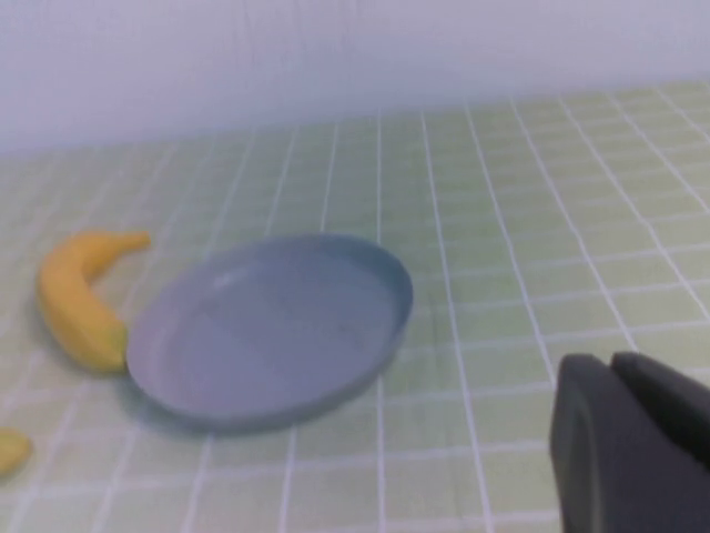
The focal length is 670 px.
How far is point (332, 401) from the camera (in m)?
0.376
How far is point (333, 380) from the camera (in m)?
0.400
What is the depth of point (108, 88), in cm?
79.2
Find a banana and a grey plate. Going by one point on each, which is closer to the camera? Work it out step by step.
Banana: at (16, 446), depth ≈ 37.3 cm
Grey plate: at (280, 328), depth ≈ 45.0 cm
Depths: 37.3 < 45.0
Closer to the camera: banana
